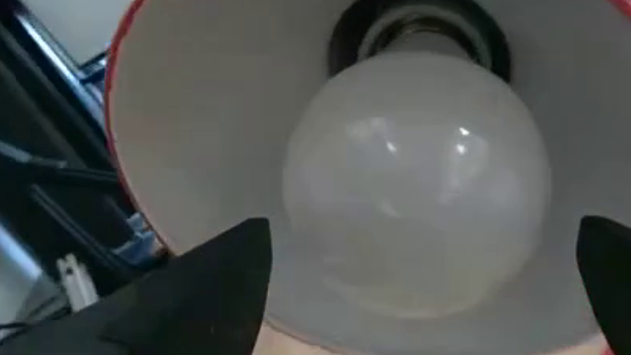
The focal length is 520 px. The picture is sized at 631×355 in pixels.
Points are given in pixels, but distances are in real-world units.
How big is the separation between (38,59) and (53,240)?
2.45 m

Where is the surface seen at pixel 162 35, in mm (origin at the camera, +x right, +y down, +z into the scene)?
(-31, -29, 107)

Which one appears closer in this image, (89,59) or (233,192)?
(233,192)

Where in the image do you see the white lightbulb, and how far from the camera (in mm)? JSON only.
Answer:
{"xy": [417, 195], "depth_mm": 98}

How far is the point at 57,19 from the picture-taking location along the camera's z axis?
2.67 m

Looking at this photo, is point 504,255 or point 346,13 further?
point 346,13

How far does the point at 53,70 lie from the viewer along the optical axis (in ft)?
9.23

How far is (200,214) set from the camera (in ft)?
0.46

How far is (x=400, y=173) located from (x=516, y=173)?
2.3 cm

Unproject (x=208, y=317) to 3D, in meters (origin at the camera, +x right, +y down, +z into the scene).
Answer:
(-0.016, 0.021, 0.080)

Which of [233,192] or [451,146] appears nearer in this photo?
[451,146]

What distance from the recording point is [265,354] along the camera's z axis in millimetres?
497

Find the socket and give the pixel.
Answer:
[417, 22]

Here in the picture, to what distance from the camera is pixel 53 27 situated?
106.03 inches

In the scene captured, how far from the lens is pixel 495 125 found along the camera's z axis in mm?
99

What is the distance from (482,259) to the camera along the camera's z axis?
0.10 m

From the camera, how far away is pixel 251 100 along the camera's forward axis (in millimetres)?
137

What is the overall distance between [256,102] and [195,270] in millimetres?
66

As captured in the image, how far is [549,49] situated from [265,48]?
67 mm
